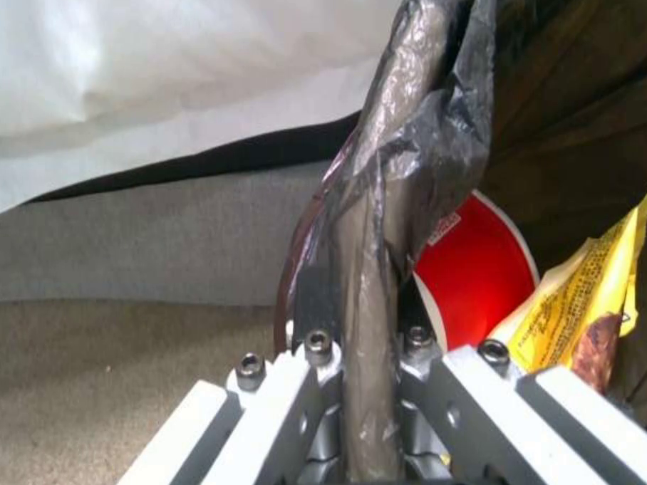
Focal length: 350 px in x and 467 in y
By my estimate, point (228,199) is 0.370 metres from the camera.
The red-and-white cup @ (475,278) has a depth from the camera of 0.233 metres.
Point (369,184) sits 0.103 metres from the camera.
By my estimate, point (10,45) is 0.184 metres from the camera.
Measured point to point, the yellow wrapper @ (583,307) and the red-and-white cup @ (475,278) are 0.061 metres apart.
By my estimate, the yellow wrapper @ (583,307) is 0.186 metres from the camera.
